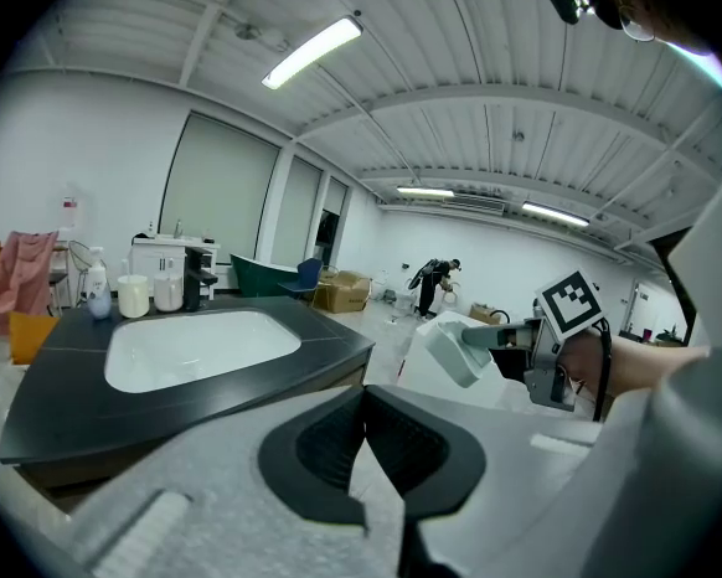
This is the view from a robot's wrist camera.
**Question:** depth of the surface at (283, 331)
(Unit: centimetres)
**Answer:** Roughly 49 centimetres from the viewpoint.

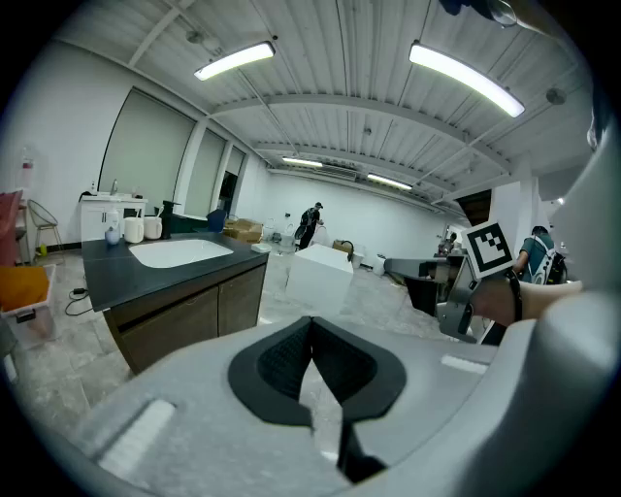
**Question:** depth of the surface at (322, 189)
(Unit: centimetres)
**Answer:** Roughly 482 centimetres from the viewpoint.

